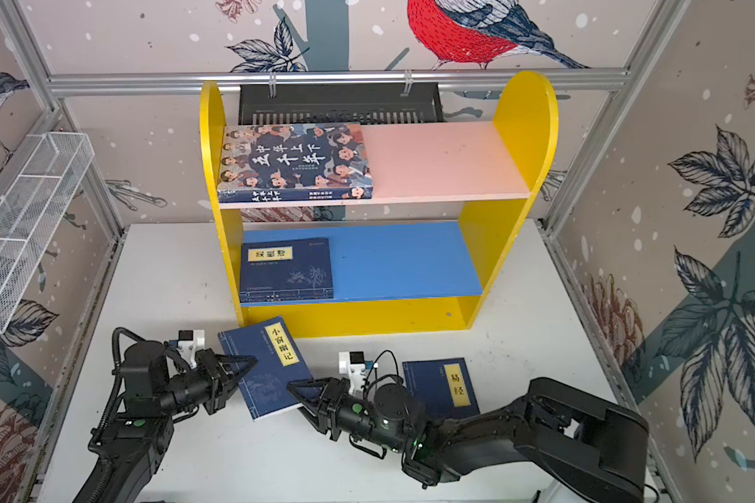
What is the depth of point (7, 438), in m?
0.842
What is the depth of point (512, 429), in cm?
51.5
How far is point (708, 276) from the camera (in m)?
0.760
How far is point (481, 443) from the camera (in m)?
0.559
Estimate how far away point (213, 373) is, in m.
0.709
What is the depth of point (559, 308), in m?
1.080
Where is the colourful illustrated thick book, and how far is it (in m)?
(262, 162), 0.723 m
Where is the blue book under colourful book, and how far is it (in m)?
(279, 270), 0.928 m
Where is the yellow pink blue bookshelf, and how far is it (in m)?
(443, 210), 1.252 m
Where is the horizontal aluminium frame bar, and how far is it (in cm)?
(564, 77), 93.7 cm
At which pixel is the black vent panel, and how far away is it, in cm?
(291, 104), 95.5 cm
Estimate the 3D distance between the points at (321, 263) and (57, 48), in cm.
67.4
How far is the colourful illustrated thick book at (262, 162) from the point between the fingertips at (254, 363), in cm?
34.5
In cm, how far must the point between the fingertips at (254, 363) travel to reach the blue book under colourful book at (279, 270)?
20.7
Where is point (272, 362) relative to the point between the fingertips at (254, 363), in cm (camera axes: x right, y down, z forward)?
3.2, -0.1, 0.0
